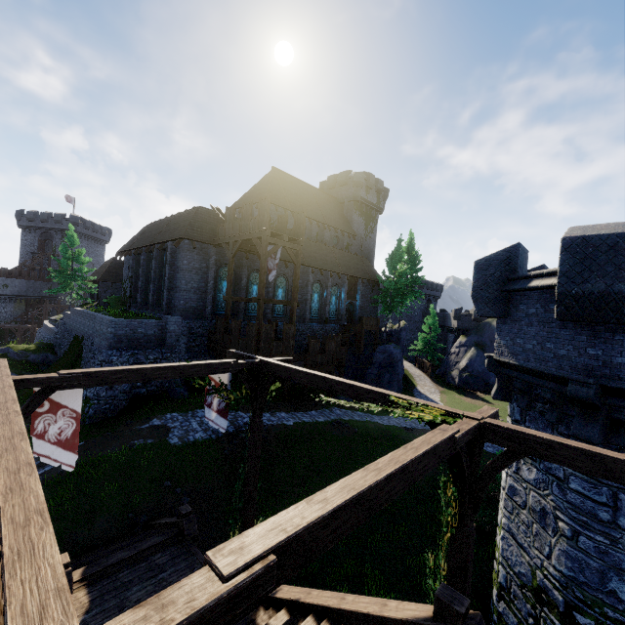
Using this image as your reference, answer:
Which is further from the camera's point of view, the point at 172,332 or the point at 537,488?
the point at 172,332

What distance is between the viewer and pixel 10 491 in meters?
2.46

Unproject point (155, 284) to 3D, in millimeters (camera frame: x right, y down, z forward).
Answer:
(-13174, -2339, 26266)

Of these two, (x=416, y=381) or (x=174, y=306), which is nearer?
(x=174, y=306)

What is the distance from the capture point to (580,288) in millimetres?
6496

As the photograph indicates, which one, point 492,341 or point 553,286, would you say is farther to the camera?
point 492,341

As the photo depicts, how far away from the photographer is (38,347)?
3027cm

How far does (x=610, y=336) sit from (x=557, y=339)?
1.06 metres

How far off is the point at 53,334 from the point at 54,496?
30840 millimetres

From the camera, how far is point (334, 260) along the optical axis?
36031mm

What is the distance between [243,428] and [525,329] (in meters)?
13.8

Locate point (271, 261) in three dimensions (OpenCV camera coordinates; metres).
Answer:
(-2.98, -3.77, 23.00)

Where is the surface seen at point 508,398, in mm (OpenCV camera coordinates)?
(6094, 2690, 9727)

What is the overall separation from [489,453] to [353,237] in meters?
28.8

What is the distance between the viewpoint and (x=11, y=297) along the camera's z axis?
1954 inches

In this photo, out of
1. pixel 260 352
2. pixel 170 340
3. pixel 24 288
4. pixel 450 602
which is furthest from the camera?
pixel 24 288

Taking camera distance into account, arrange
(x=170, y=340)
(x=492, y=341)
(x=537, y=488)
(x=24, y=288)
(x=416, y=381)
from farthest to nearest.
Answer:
(x=24, y=288), (x=492, y=341), (x=416, y=381), (x=170, y=340), (x=537, y=488)

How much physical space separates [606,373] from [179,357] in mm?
21802

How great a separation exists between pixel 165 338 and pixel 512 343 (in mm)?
20294

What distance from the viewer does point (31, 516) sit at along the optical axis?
2.22 m

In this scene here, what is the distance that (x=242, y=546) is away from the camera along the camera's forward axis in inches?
82.8

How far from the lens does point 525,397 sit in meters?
8.88

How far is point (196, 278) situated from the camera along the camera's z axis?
78.4 ft
